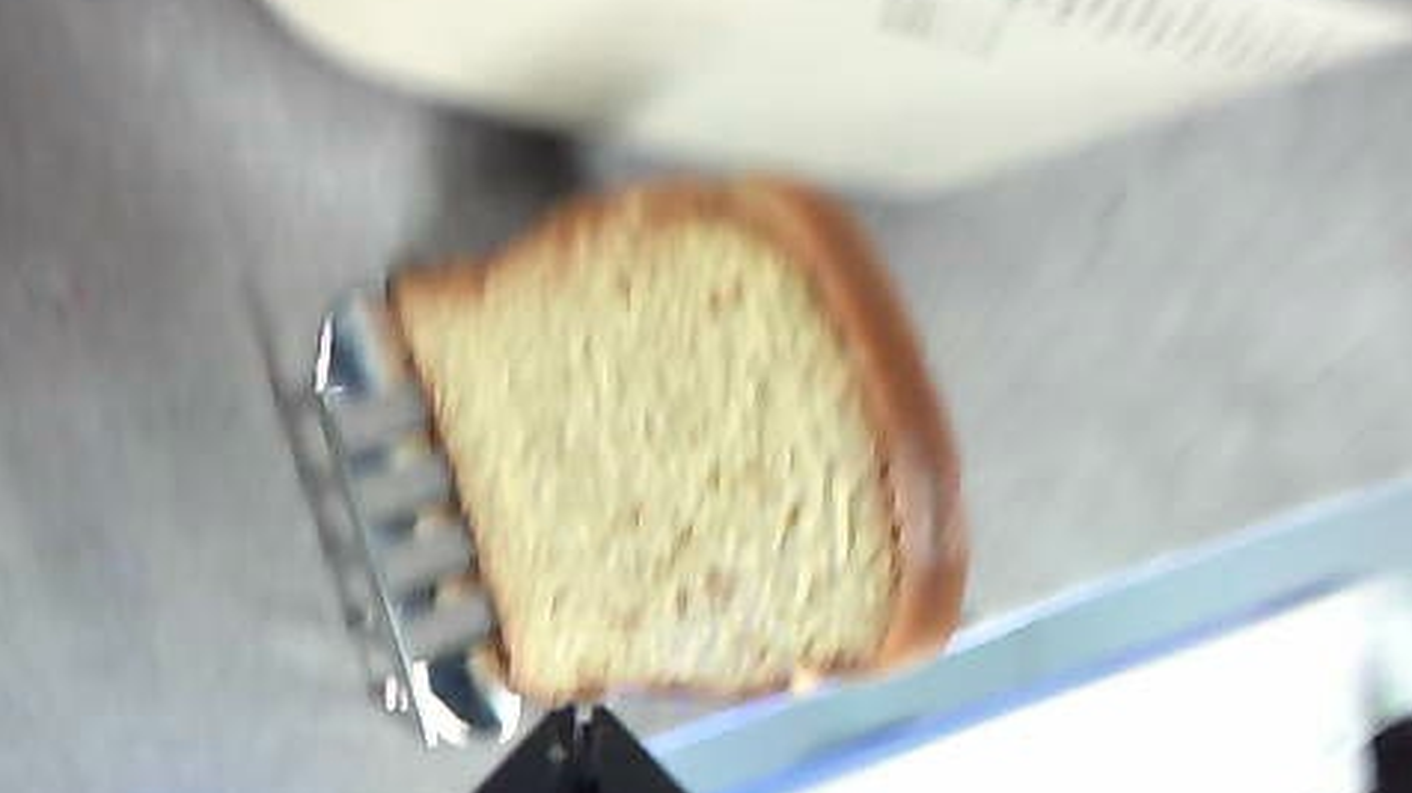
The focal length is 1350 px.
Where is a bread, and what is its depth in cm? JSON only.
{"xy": [691, 432], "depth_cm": 27.9}
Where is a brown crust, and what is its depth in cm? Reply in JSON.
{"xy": [783, 212], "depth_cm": 26.0}
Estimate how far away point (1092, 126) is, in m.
0.358
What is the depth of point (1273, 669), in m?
0.496
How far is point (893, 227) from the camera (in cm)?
42.0
